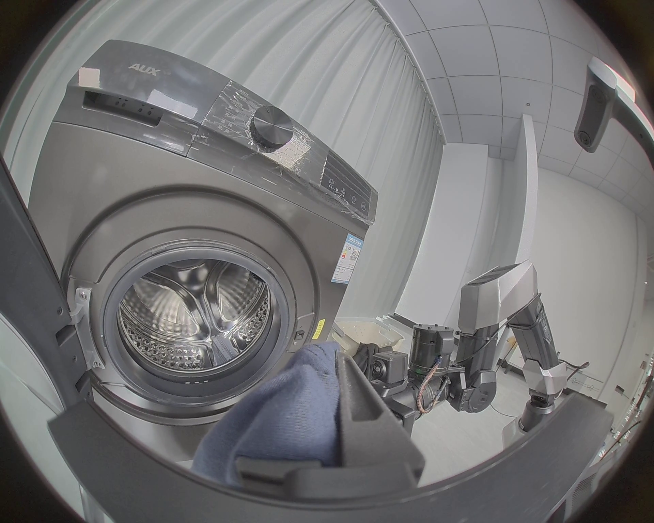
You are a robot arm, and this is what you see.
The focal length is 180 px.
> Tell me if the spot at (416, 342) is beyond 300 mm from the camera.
No
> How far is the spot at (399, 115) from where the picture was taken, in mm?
The depth of the spot at (399, 115) is 1207 mm.
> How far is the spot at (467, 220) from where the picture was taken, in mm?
The depth of the spot at (467, 220) is 1945 mm.
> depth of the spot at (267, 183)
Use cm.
The depth of the spot at (267, 183) is 22.1 cm.
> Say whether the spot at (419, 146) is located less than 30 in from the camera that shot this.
No
